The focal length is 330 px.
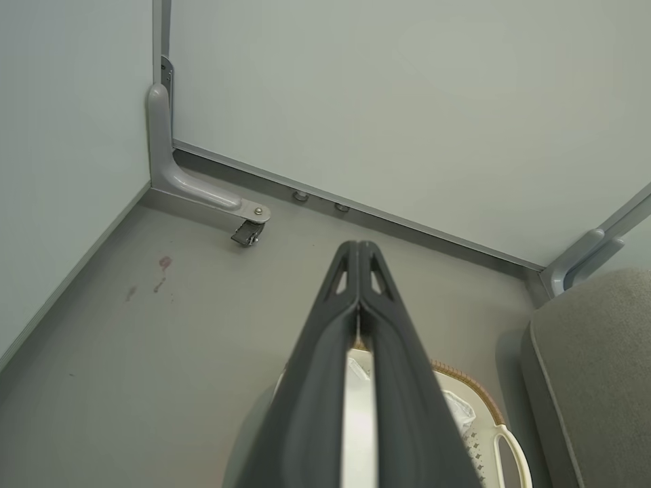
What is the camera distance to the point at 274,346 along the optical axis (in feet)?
1.809

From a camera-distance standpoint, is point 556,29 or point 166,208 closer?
point 556,29

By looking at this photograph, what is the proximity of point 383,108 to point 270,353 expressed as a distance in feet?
1.516

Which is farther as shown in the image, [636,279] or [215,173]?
[215,173]

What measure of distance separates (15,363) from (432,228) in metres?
0.757

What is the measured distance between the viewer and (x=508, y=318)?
76.5 centimetres

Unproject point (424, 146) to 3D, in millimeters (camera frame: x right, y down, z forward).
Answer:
(193, -191, 621)

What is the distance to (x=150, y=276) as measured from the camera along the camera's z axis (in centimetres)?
56.3

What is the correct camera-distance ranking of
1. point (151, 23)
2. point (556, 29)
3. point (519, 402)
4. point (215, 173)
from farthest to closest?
point (215, 173) > point (519, 402) > point (556, 29) > point (151, 23)

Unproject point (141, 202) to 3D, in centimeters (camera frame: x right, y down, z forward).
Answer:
(-35.1, -8.1, 65.2)

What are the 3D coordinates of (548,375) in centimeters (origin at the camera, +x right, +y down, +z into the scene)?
(37.5, 22.1, 52.8)

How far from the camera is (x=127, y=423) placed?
42.7 centimetres

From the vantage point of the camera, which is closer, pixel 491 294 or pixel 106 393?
pixel 106 393

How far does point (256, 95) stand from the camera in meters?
0.589

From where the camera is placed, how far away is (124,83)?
40.8 centimetres

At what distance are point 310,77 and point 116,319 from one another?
48.9 centimetres

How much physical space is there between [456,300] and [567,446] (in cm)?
34.2

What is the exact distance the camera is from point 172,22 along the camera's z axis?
519 millimetres

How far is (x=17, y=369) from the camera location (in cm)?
42.6

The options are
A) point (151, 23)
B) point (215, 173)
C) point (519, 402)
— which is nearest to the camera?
point (151, 23)

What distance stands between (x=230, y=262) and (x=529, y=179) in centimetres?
61.9

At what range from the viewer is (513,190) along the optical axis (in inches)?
26.38

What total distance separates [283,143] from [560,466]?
2.350ft
